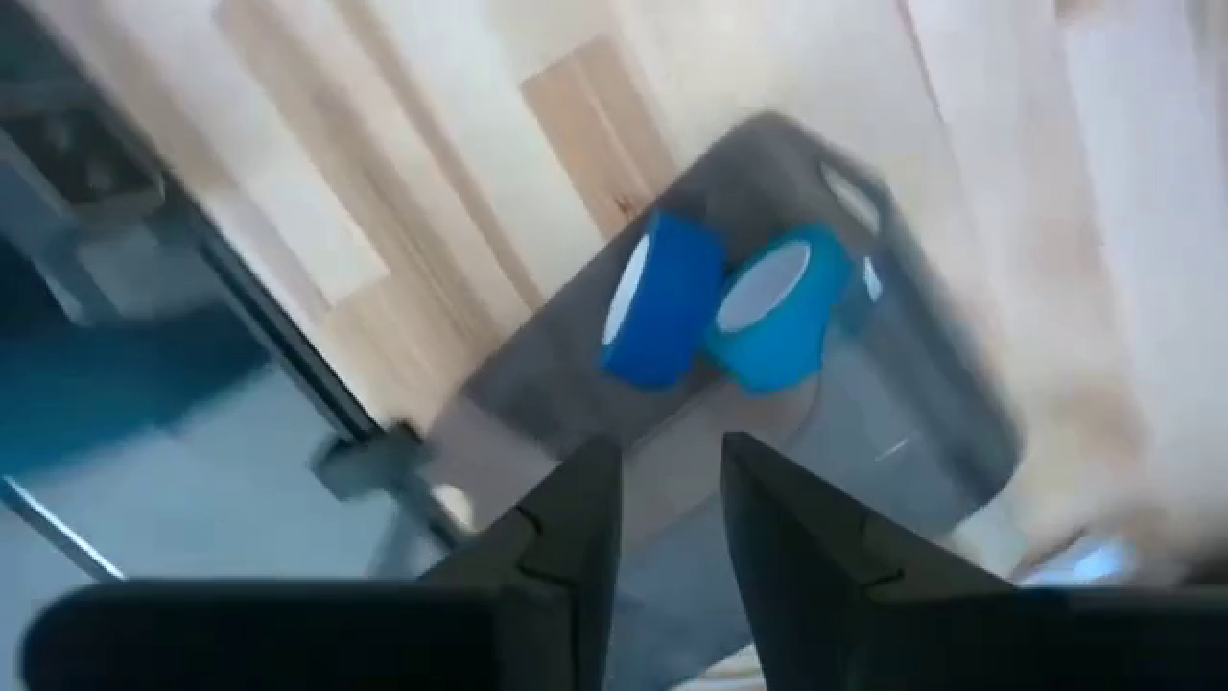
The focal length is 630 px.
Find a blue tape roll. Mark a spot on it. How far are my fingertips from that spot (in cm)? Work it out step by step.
Where the fingertips would meet: at (676, 455), depth ≈ 10.9 cm
Blue tape roll: at (666, 294), depth ≈ 21.1 cm
Forward = object depth - fingertip depth = 21.1 - 10.9 = 10.2 cm
Right of the fingertips ≈ 0.7 cm
Down from the fingertips ≈ -3.6 cm
Distance = sqrt(forward^2 + right^2 + down^2) = sqrt(10.2^2 + 0.7^2 + (-3.6)^2) = 10.8 cm
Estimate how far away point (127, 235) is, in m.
0.259
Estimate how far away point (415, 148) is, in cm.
24.5
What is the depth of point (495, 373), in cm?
28.9
